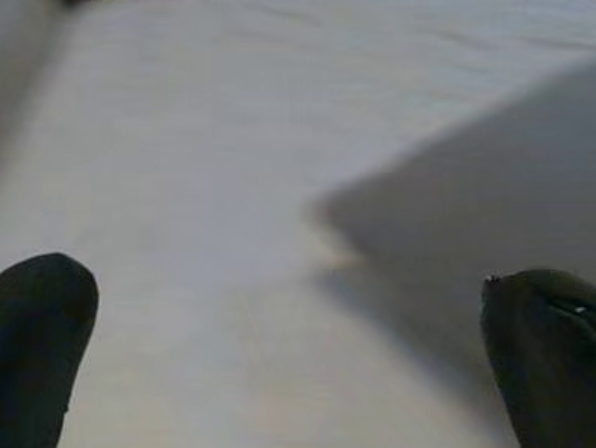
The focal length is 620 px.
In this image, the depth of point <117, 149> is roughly 58.2 centimeters.
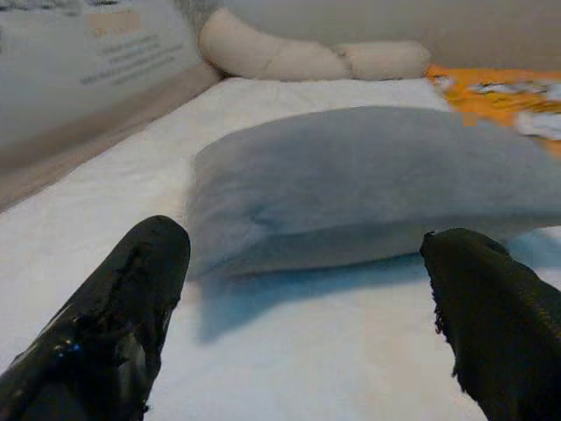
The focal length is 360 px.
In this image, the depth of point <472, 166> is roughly 32.4 centimeters.
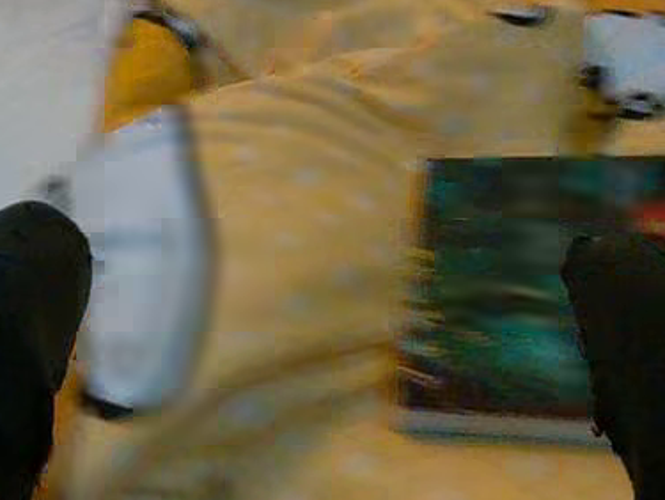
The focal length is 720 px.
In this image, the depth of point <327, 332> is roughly 25.6 centimeters.
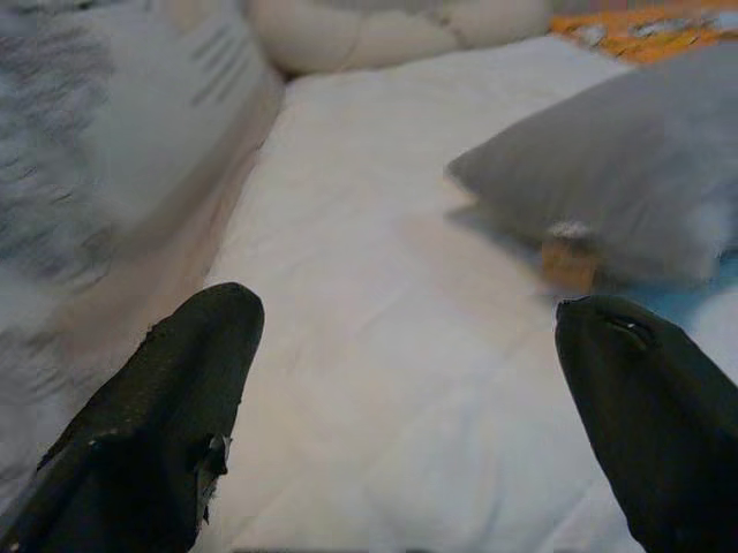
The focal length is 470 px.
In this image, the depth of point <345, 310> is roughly 42.8 centimeters.
